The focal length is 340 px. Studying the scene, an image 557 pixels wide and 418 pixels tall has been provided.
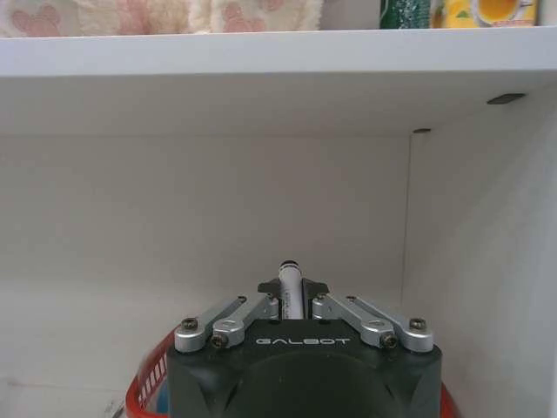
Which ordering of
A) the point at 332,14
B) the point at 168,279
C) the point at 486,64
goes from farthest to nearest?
the point at 168,279
the point at 332,14
the point at 486,64

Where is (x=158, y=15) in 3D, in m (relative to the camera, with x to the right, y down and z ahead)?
(-0.080, -0.137, 0.236)

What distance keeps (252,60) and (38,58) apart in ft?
0.33

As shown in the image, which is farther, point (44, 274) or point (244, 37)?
point (44, 274)

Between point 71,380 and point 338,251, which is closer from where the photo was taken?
point 338,251

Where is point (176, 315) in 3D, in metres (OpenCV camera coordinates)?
(-0.119, 0.127, 0.416)

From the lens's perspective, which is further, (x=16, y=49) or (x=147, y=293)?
(x=147, y=293)

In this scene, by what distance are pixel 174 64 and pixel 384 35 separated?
0.309 ft

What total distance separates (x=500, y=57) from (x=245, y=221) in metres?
0.29

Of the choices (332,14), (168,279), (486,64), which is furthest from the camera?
(168,279)

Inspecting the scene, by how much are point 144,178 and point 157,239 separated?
7.3cm

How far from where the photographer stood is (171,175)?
395 mm

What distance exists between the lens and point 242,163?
1.268 ft

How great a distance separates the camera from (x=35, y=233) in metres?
0.42

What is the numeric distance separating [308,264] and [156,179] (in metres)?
0.20

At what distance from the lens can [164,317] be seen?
0.42m

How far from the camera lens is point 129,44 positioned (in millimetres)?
155

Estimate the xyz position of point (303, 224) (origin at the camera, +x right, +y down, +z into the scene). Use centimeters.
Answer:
(3.3, 1.4, 39.0)

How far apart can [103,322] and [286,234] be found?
25.7 cm

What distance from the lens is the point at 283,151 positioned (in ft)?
1.25

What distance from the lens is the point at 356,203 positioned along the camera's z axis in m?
0.38

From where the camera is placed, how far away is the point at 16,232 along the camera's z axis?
422 mm

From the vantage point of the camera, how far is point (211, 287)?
409mm
